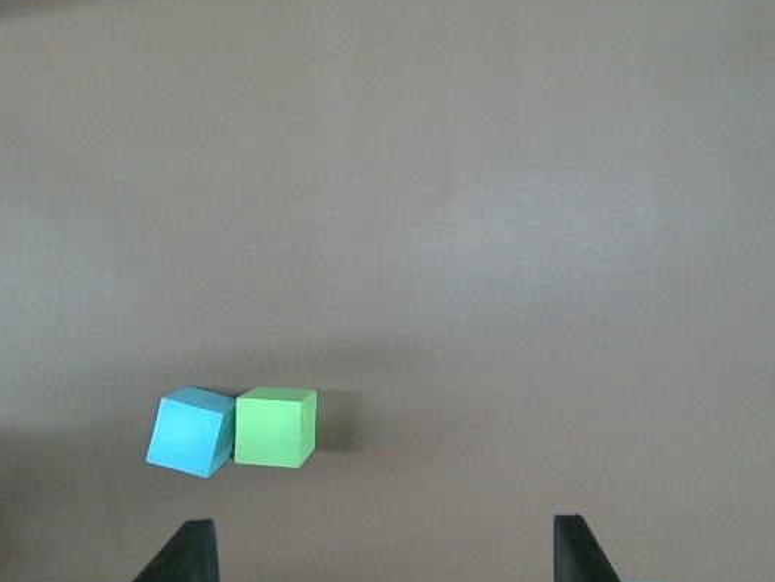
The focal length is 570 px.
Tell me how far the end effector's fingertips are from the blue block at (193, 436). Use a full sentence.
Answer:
The distance from the fingertips to the blue block at (193, 436) is 41 centimeters.
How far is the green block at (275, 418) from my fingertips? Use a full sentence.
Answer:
The gap from the gripper tips to the green block at (275, 418) is around 37 centimeters.
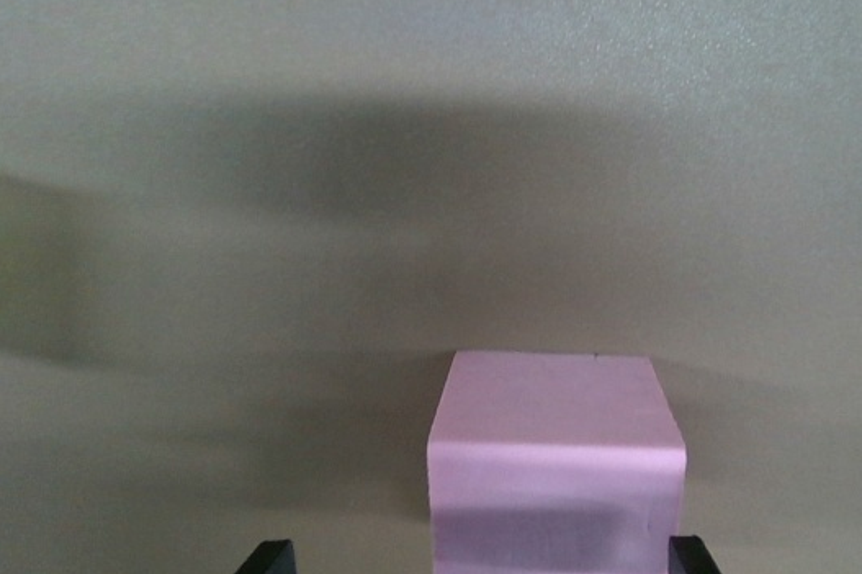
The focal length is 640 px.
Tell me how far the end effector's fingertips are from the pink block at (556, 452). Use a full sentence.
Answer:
The distance from the fingertips to the pink block at (556, 452) is 3 centimeters.
